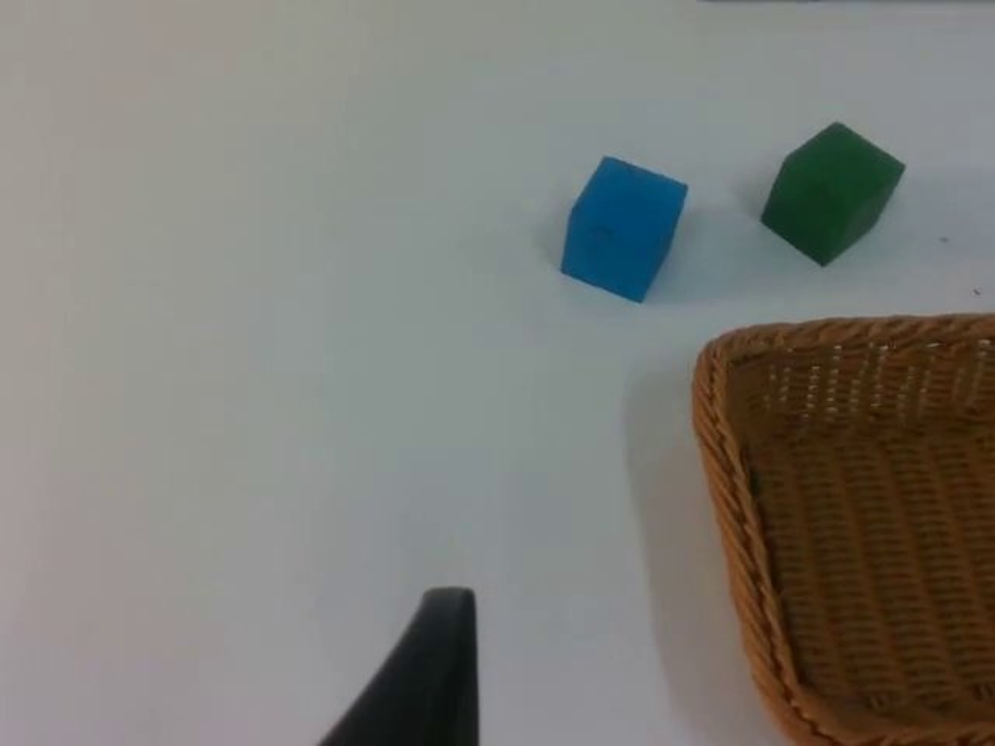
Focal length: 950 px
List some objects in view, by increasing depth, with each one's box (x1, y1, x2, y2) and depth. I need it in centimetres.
brown wicker basket: [693, 315, 995, 744]; 46.2 cm
blue cube: [561, 157, 687, 302]; 49.4 cm
green cube: [762, 123, 905, 266]; 51.4 cm

